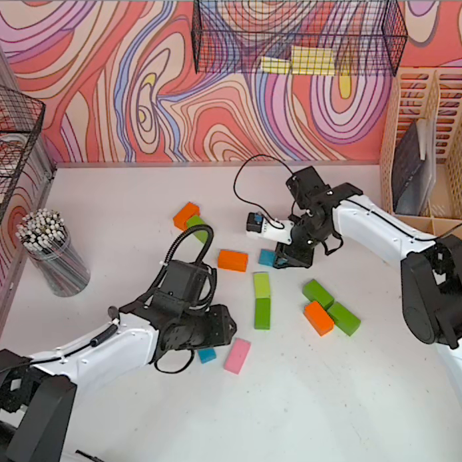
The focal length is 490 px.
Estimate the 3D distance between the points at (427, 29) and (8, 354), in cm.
94.9
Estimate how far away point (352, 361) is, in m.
0.917
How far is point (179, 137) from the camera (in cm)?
120.5
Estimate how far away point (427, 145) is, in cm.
100.2
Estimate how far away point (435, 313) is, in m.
0.638
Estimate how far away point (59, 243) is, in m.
0.881
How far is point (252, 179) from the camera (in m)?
0.879
